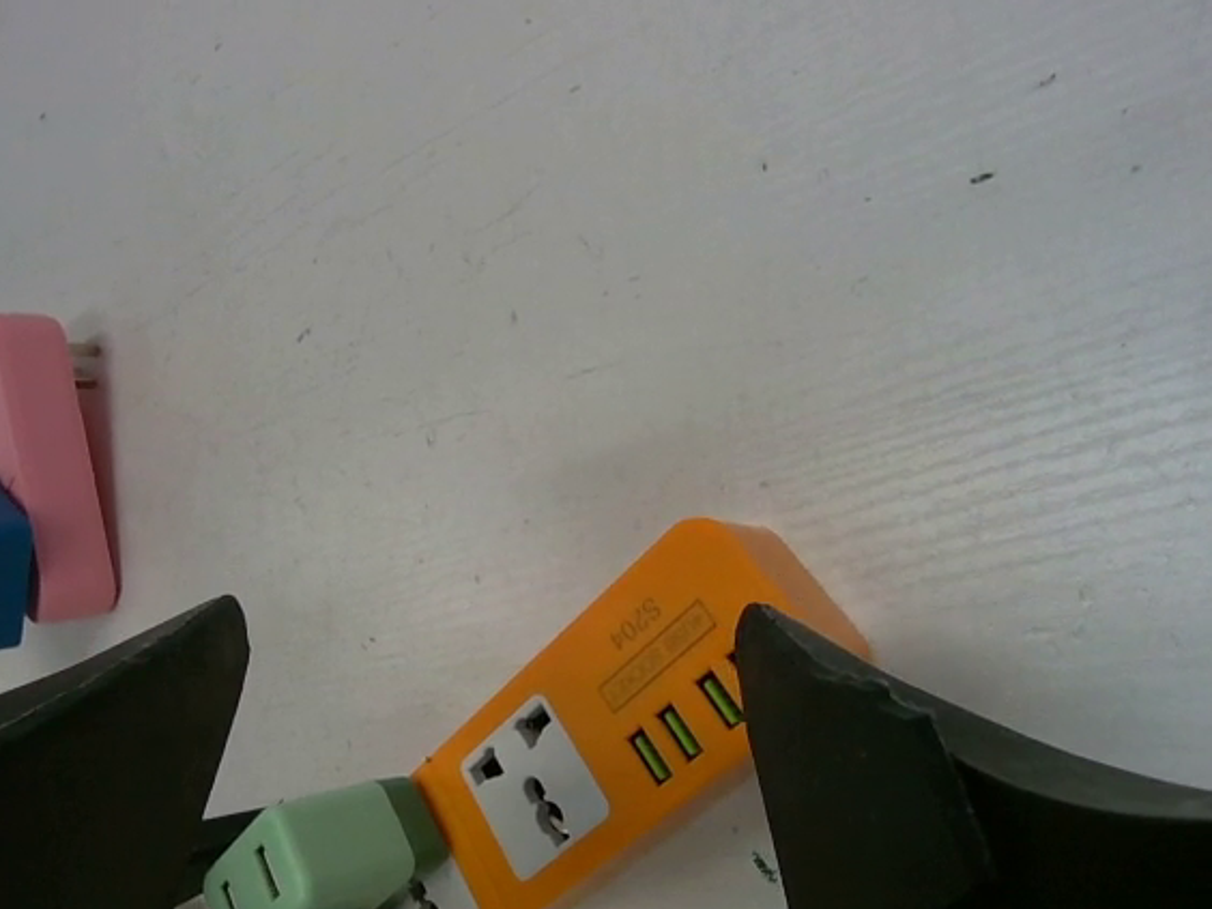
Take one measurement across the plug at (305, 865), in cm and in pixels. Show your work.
Actual size: about 5.7 cm
Endpoints: (205, 904), (429, 819)
Apparent size = sqrt((429 - 205)^2 + (904 - 819)^2) = 240 px
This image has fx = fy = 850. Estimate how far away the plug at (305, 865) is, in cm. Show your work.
Depth = focal length * actual size / apparent size = 850 * 5.7 / 240 = 20.2 cm
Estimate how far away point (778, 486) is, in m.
0.21
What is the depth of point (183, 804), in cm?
12.2
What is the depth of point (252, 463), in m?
0.32
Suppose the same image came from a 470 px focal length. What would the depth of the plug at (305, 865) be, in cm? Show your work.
Depth = focal length * actual size / apparent size = 470 * 5.7 / 240 = 11.2 cm
